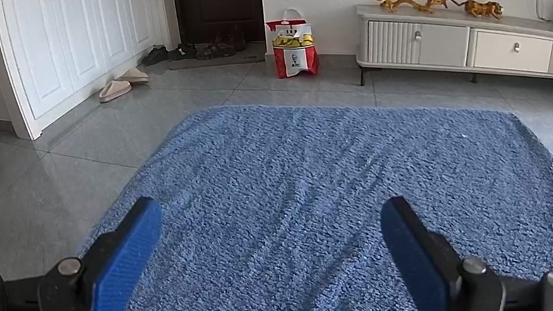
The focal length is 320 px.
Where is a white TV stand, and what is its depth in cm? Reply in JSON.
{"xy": [406, 38], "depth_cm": 160.2}
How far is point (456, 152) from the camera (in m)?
0.397
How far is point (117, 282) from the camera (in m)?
0.074
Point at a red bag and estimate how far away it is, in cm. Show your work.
Location: (295, 52)
Opposite edges: (273, 47), (312, 39)
Size in the image = sqrt((312 - 273)**2 + (47 - 39)**2) = 40 px
Actual size ~ 24.2 cm
Depth = focal length * actual size / size in the image = 320 * 24.2 / 40 = 193.6 cm
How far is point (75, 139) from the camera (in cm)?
155.9
